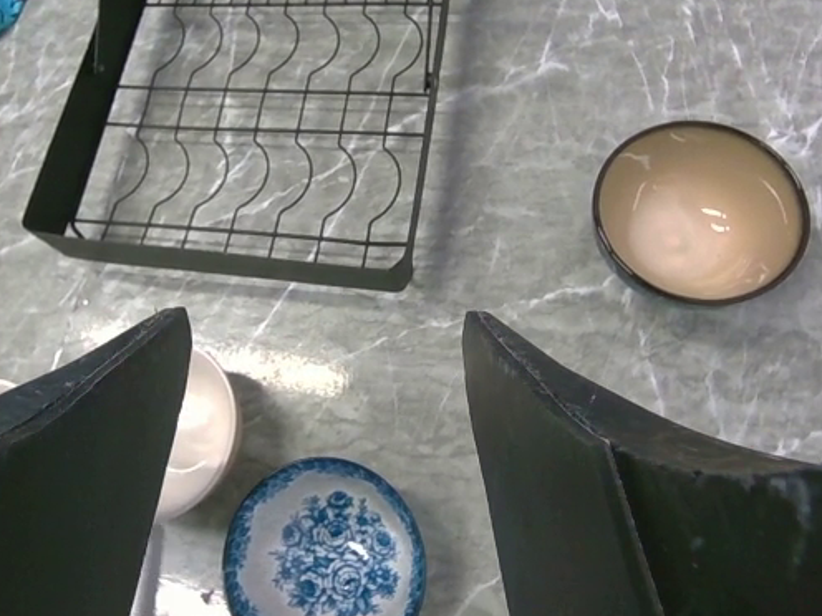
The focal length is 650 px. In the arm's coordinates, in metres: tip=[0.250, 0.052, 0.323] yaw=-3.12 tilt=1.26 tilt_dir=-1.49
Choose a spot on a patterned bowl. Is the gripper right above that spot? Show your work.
Patterned bowl: at (323, 557)
Going straight down, the gripper lands at: (434, 443)
Gap right in the picture: about -0.074 m
Gap up in the picture: about -0.070 m
Picture right, in the arm's axes = (cos(yaw), sin(yaw)) = (cos(-3.12), sin(-3.12)) = (-1.000, -0.022)
Picture up, in the arm's axes = (-sin(yaw), cos(yaw)) = (0.022, -1.000)
Move = gap right * picture right + gap up * picture up = -0.074 * (-1.000, -0.022) + (-0.070) * (0.022, -1.000) = (0.072, 0.072) m
Goal = tip + move = (0.250, 0.052) + (0.072, 0.072) = (0.322, 0.124) m
Length of the move = sqrt(0.072^2 + 0.072^2) = 0.102 m
Lined up (within 0.02 m)? 0.102 >= 0.02, so no
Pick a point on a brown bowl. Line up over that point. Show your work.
Brown bowl: at (700, 209)
Going straight down, the gripper lands at: (434, 443)
Gap right in the picture: about 0.190 m
Gap up in the picture: about 0.149 m
Picture right, in the arm's axes = (cos(yaw), sin(yaw)) = (cos(-3.12), sin(-3.12)) = (-1.000, -0.022)
Picture up, in the arm's axes = (-sin(yaw), cos(yaw)) = (0.022, -1.000)
Move = gap right * picture right + gap up * picture up = 0.190 * (-1.000, -0.022) + 0.149 * (0.022, -1.000) = (-0.187, -0.153) m
Goal = tip + move = (0.250, 0.052) + (-0.187, -0.153) = (0.063, -0.101) m
Length of the move = sqrt((-0.187)^2 + (-0.153)^2) = 0.242 m
Lined up before moving (within 0.02 m)? 0.242 >= 0.02, so no
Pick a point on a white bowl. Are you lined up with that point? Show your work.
White bowl: at (209, 419)
Going straight down, the gripper lands at: (434, 443)
Gap right in the picture: about -0.157 m
Gap up in the picture: about 0.017 m
Picture right, in the arm's axes = (cos(yaw), sin(yaw)) = (cos(-3.12), sin(-3.12)) = (-1.000, -0.022)
Picture up, in the arm's axes = (-sin(yaw), cos(yaw)) = (0.022, -1.000)
Move = gap right * picture right + gap up * picture up = -0.157 * (-1.000, -0.022) + 0.017 * (0.022, -1.000) = (0.157, -0.014) m
Goal = tip + move = (0.250, 0.052) + (0.157, -0.014) = (0.407, 0.038) m
Length of the move = sqrt(0.157^2 + (-0.014)^2) = 0.158 m
Lined up (within 0.02 m)? 0.158 >= 0.02, so no
